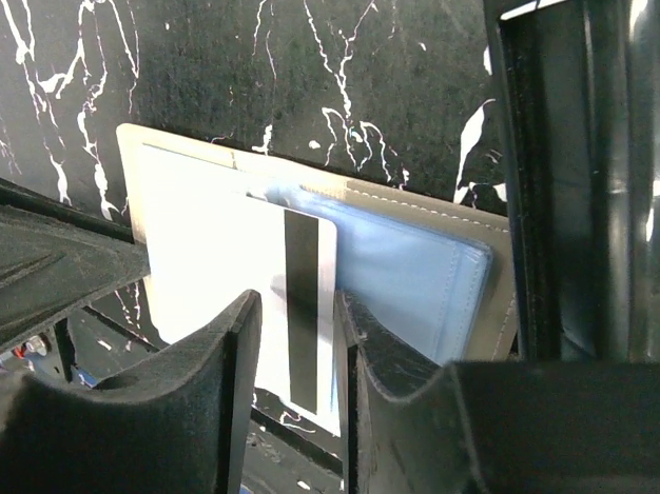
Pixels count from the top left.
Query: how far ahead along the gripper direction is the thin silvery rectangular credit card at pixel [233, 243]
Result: 1.0 in
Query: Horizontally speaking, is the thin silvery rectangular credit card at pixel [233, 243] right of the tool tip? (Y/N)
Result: N
